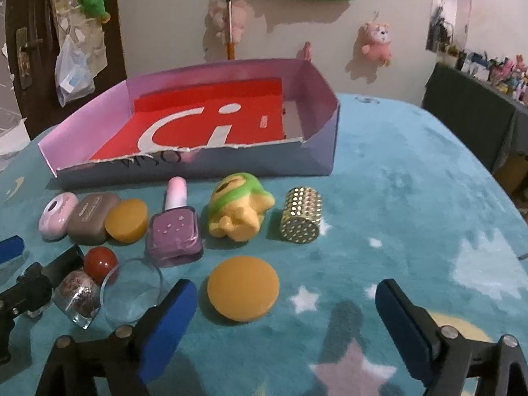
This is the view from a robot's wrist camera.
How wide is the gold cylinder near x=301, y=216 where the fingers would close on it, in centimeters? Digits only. 2.4
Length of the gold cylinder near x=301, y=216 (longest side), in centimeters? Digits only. 3.8
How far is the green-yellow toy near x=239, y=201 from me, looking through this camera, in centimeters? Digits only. 14.3
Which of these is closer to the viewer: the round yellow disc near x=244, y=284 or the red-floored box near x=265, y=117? round yellow disc
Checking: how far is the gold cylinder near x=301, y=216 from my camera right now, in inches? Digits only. 5.8
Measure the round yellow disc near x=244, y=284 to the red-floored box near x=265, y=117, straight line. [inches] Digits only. 9.4
